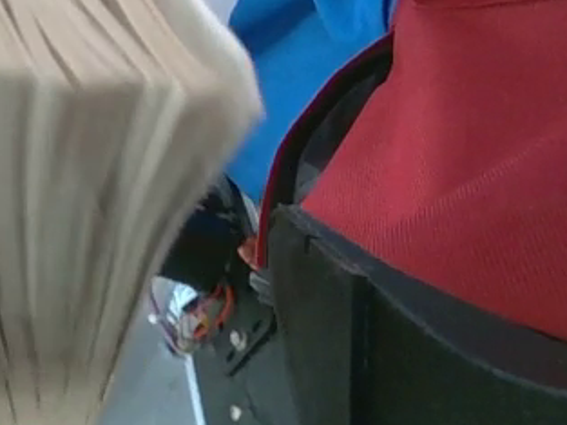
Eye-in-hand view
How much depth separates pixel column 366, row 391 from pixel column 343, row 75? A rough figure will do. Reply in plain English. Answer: Close to 284 mm.
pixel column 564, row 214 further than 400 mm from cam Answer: No
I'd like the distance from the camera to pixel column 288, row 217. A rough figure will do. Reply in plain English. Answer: 143 mm or so.
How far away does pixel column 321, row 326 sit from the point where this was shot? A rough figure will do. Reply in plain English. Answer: About 124 mm from the camera.
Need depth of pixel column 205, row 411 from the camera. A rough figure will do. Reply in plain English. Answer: It's roughly 618 mm from the lens.
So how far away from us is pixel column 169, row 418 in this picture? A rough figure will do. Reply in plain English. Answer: Depth: 662 mm.
